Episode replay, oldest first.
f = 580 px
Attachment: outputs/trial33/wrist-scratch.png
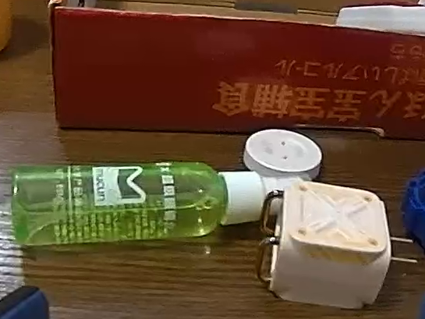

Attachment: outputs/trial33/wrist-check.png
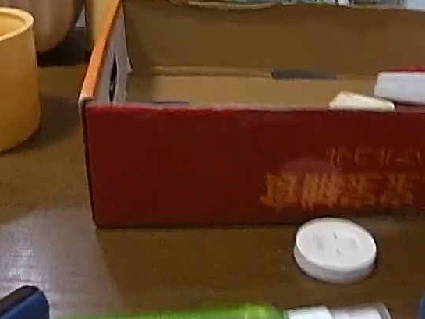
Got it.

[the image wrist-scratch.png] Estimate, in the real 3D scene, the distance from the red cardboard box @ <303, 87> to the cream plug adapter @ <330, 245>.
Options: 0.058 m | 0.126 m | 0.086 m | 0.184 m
0.126 m
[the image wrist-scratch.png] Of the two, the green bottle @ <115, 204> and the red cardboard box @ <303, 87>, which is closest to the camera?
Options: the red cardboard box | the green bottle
the green bottle
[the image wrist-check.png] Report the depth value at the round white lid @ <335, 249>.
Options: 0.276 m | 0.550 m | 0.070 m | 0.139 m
0.276 m
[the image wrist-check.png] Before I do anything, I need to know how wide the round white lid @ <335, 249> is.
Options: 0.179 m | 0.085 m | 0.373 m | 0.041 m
0.041 m
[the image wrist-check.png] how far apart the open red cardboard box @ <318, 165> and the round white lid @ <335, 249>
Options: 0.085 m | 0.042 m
0.042 m
